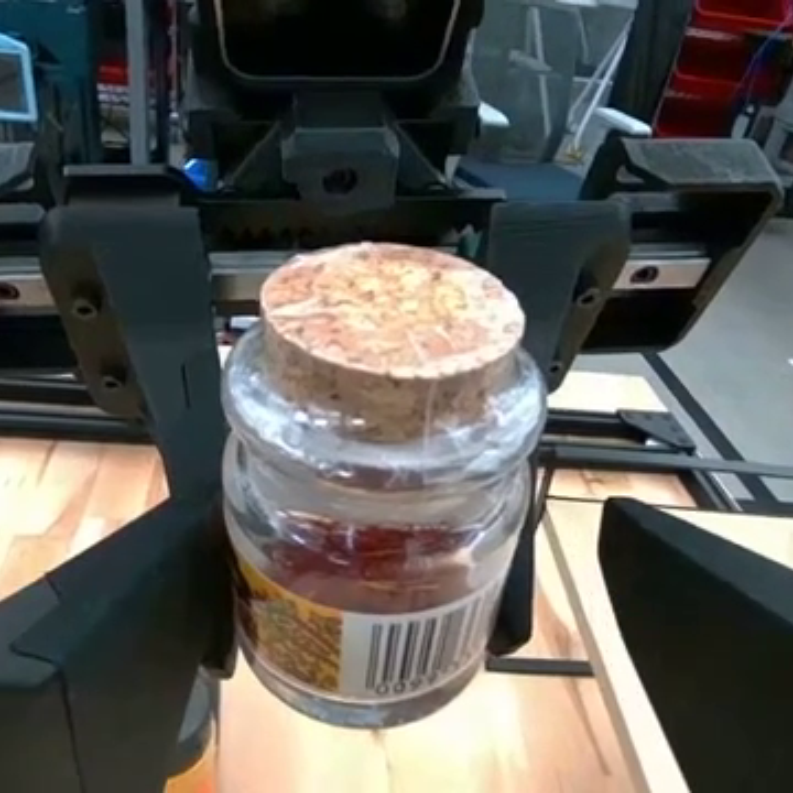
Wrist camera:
| the jar at (379, 377) span across | 3.9 cm. |
| width of the cork lid at (395, 322) | 2.8 cm. |
| the jar at (379, 377) length estimate | 6.6 cm. |
| sensor-to-cork lid at (395, 322) distance | 8.1 cm. |
| the jar at (379, 377) distance to camera | 7.3 cm. |
